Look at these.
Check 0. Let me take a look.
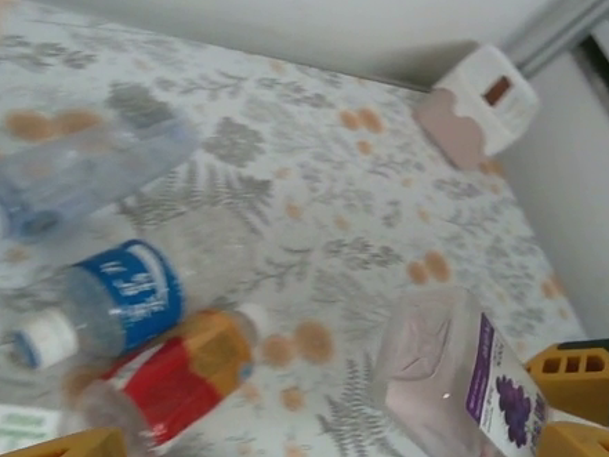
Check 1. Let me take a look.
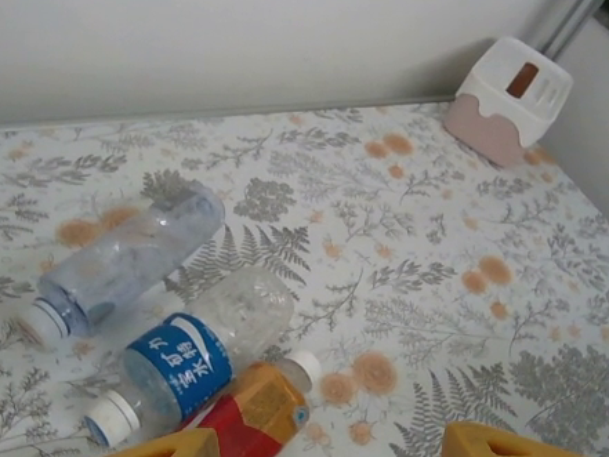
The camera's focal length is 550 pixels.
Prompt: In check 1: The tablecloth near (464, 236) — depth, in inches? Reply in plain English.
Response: About 24.3 inches.

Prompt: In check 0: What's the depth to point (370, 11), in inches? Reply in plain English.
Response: It's roughly 27.5 inches from the lens.

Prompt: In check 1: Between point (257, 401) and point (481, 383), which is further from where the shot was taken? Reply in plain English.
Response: Point (481, 383) is the farther one.

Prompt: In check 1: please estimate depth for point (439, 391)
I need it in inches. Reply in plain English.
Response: Point (439, 391) sits about 18.5 inches away.

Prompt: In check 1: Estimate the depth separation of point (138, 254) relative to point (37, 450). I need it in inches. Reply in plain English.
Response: Point (138, 254) is farther by 2.4 inches.

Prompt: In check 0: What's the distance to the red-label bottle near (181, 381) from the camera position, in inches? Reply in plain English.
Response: Around 12.4 inches.

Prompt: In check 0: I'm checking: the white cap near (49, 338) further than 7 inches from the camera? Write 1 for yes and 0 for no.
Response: 1

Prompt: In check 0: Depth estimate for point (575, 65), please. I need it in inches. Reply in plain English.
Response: Depth: 33.8 inches.

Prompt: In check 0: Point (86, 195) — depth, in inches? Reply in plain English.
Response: I'd say 14.6 inches.

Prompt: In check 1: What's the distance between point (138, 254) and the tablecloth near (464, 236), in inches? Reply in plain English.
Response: Roughly 14.6 inches.

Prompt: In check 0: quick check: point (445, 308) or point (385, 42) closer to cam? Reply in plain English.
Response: point (445, 308)

